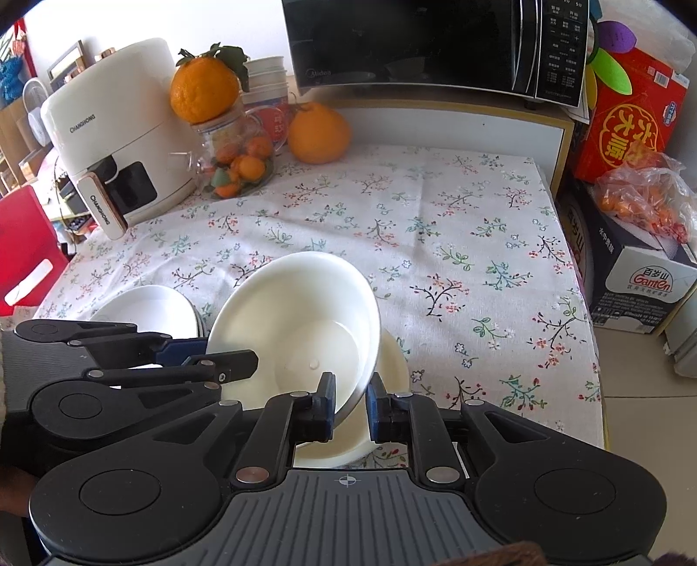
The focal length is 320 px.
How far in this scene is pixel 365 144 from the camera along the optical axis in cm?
52.9

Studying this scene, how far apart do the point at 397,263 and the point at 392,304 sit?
0.177ft

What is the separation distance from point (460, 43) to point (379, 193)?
0.880 feet

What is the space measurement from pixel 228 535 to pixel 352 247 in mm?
335

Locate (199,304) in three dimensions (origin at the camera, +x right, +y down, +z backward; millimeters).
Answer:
(-164, 3, -332)

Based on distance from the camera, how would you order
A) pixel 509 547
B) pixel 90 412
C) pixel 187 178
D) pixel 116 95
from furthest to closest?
1. pixel 187 178
2. pixel 116 95
3. pixel 90 412
4. pixel 509 547

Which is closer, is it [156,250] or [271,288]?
[271,288]

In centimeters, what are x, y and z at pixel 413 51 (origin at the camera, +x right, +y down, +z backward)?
(9.4, -36.6, -36.4)

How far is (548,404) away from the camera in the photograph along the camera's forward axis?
8.74 inches

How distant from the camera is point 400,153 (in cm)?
49.2

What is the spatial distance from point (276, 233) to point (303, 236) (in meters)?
0.04

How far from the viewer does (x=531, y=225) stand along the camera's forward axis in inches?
14.01

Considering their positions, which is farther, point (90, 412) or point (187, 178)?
point (187, 178)

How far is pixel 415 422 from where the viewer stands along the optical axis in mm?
79

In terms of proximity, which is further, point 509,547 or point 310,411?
point 310,411

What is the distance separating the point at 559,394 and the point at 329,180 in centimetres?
40.4

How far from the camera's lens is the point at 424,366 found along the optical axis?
0.857ft

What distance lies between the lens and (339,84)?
1.406 ft

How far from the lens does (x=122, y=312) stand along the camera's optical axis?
293 mm

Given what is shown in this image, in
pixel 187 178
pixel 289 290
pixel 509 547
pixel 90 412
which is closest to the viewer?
pixel 509 547

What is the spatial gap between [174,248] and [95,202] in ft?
0.51

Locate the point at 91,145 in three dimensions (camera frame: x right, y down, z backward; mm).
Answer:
(-387, -237, -332)

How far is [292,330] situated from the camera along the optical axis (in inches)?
7.50
